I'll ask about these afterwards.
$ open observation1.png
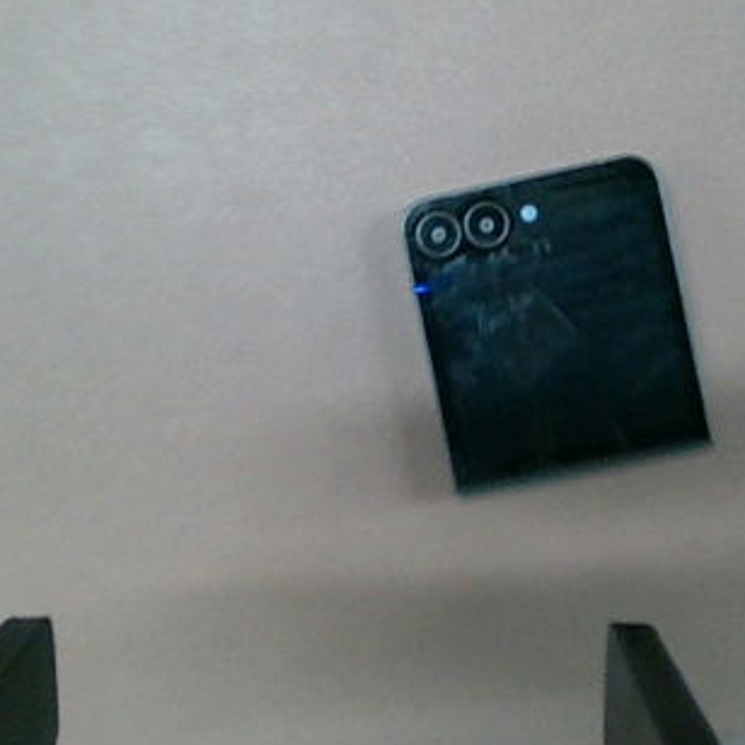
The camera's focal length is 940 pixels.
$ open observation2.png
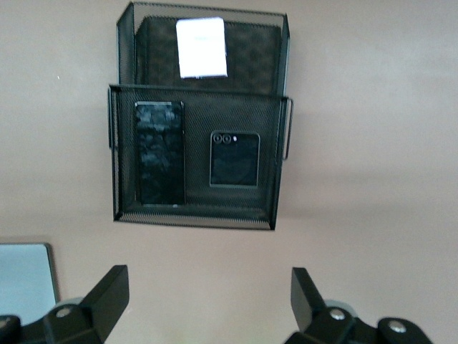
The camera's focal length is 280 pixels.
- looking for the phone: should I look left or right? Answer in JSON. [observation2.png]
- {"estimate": "left"}
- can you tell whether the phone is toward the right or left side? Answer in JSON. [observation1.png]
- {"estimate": "right"}
